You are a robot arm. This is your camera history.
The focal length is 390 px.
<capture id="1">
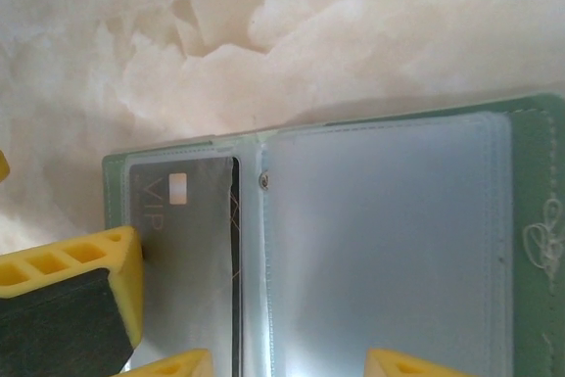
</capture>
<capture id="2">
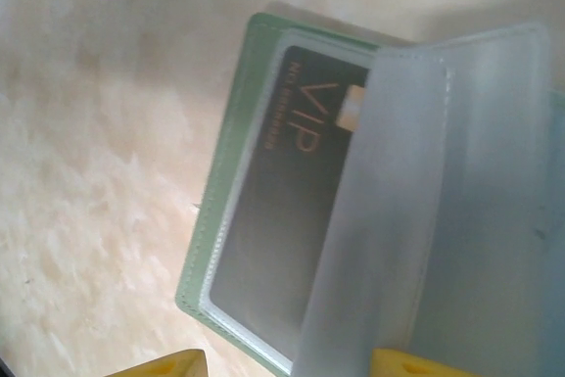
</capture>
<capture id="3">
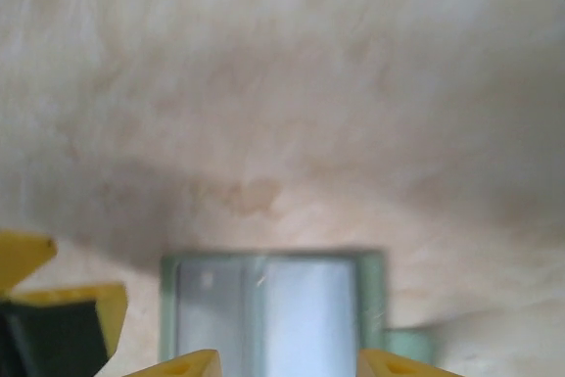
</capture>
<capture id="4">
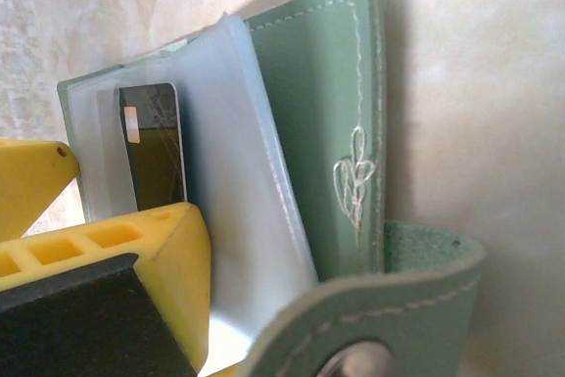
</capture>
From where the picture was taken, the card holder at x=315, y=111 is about 2.9 in away.
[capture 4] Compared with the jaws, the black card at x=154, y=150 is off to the left.
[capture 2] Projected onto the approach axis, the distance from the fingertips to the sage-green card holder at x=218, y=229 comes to 2.2 in.
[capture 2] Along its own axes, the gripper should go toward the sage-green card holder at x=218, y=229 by 1.0 in left and 0.4 in up.
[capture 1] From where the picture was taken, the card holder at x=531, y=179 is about 3.6 in away.
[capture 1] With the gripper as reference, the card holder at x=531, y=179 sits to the right.
